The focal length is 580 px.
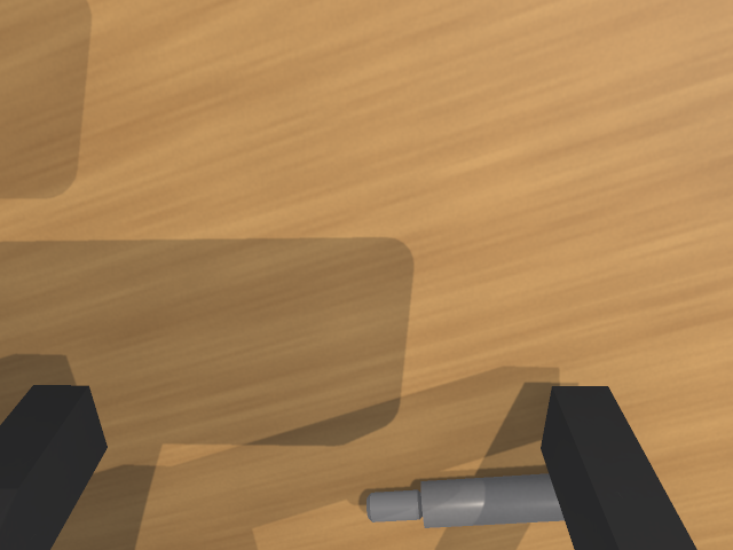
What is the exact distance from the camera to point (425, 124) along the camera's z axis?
9.6cm

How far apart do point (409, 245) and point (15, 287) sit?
0.248 feet

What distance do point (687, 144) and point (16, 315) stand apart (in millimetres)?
126

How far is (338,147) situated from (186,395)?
0.058 meters

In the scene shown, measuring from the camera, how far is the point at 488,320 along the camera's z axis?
10.5cm

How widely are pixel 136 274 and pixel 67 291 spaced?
0.015 meters

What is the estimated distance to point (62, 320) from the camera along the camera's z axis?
0.369 ft

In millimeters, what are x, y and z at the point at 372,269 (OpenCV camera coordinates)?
(1, -1, 104)

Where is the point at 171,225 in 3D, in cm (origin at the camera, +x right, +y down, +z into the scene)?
(-3.5, -0.9, 10.5)

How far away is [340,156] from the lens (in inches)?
3.88

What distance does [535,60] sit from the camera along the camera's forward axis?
0.299 feet

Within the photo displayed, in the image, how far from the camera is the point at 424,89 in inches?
3.70

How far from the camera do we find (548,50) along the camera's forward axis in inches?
3.57

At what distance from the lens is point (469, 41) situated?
91mm
